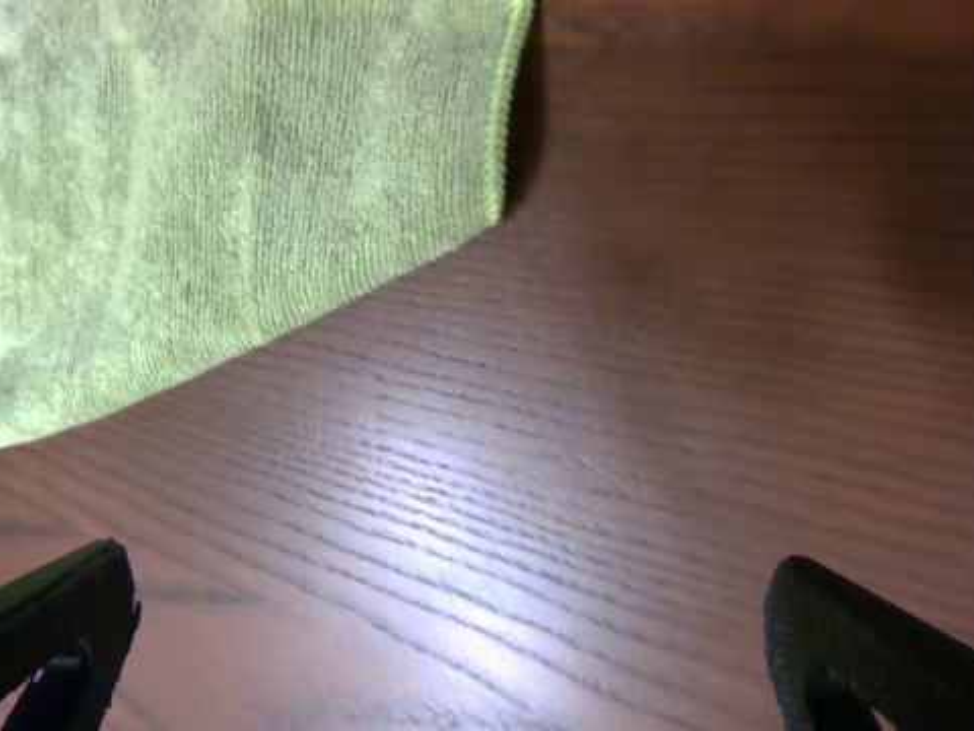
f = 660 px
Question: I need the offset from my fingertips to the cloth located at (120, 179) along my own left/right, up/down and forward/back axes.
[A] left 10.7cm, then down 3.7cm, then forward 14.6cm [B] left 10.7cm, then up 3.7cm, then forward 14.6cm [C] right 10.7cm, then down 3.7cm, then forward 14.6cm [D] right 10.7cm, then up 3.7cm, then forward 14.6cm
Answer: B

